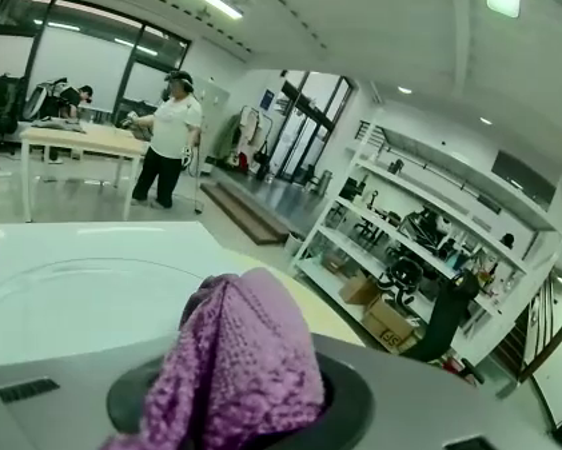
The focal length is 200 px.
Say which is nearer to the lens: the surface at <138, 91> or the surface at <383, 287>. Answer in a sentence. Answer: In the depth comparison of the surface at <138, 91> and the surface at <383, 287>, the closer one is the surface at <383, 287>.
Say which is nearer to the lens: the surface at <167, 192> or the surface at <152, 107>. Answer in a sentence. Answer: In the depth comparison of the surface at <167, 192> and the surface at <152, 107>, the closer one is the surface at <167, 192>.
Say which is nearer to the lens: the surface at <228, 222> or the surface at <422, 182>. Answer in a sentence. Answer: In the depth comparison of the surface at <228, 222> and the surface at <422, 182>, the closer one is the surface at <228, 222>.
How far is the surface at <138, 91> located from the surface at <228, 222>? Answer in a sentence. Answer: Taking depth into account, the surface at <138, 91> and the surface at <228, 222> are 300 centimetres apart.
